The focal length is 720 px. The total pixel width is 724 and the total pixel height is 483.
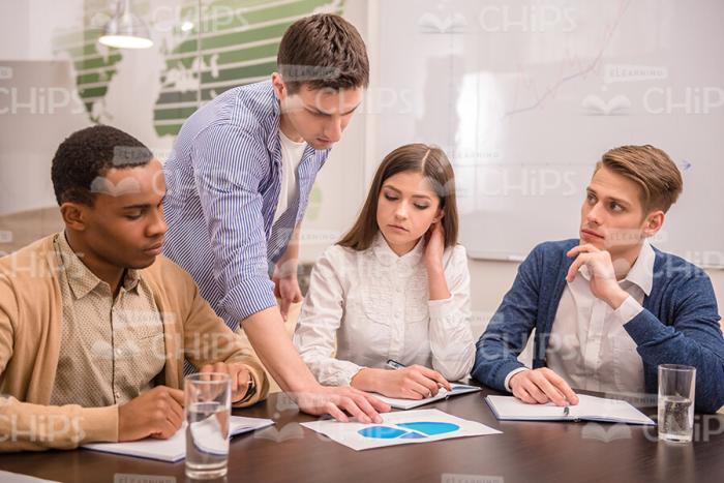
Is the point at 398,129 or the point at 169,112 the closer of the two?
the point at 169,112

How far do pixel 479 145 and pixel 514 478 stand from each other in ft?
7.17

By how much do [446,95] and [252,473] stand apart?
233 cm

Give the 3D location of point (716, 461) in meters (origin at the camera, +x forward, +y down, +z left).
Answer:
(1.09, 0.34, -0.54)

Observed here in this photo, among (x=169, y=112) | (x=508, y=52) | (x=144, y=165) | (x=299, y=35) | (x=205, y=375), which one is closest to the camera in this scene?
(x=205, y=375)

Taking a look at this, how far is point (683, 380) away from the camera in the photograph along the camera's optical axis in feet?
4.05

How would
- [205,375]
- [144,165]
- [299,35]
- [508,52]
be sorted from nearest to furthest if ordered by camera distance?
[205,375] < [144,165] < [299,35] < [508,52]

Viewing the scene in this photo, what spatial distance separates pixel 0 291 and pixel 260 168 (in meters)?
0.59

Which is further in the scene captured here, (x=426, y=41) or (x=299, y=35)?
(x=426, y=41)

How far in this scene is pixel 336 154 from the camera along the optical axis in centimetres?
306

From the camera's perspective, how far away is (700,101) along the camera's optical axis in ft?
8.81

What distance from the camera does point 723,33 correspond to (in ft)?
8.66

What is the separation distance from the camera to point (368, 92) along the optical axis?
123 inches

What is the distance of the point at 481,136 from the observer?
119 inches

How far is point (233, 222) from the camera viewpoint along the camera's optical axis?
4.62 feet

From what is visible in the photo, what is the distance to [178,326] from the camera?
141 centimetres

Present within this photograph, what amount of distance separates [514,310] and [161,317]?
2.91ft

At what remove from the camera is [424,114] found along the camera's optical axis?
10.1 ft

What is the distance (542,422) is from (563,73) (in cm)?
195

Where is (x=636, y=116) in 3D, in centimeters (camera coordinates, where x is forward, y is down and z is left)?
(280, -49, -107)

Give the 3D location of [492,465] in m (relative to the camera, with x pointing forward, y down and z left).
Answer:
(1.03, 0.32, -0.19)

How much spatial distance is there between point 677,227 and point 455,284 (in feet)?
4.37

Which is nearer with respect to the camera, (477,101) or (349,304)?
(349,304)
